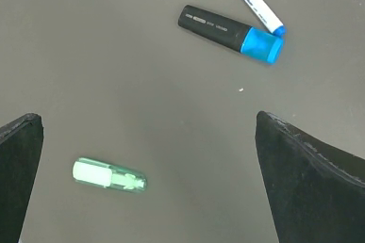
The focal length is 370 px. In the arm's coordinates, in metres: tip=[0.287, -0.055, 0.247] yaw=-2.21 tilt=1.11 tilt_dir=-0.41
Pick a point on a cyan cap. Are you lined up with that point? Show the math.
Cyan cap: at (262, 45)
Where the gripper would land, going straight down: (248, 135)
Offset right in the picture: about 0.021 m
Offset up in the picture: about 0.081 m
Picture right, in the arm's axes = (cos(yaw), sin(yaw)) = (cos(-2.21), sin(-2.21)) = (-0.597, -0.803)
Picture up, in the arm's axes = (-sin(yaw), cos(yaw)) = (0.803, -0.597)
Move = offset right * picture right + offset up * picture up = 0.021 * (-0.597, -0.803) + 0.081 * (0.803, -0.597) = (0.053, -0.065) m
New position = tip + move = (0.287, -0.055) + (0.053, -0.065) = (0.340, -0.120) m
Distance to move = sqrt(0.053^2 + (-0.065)^2) = 0.084 m
Lined up (within 0.02 m)? 0.084 >= 0.02, so no
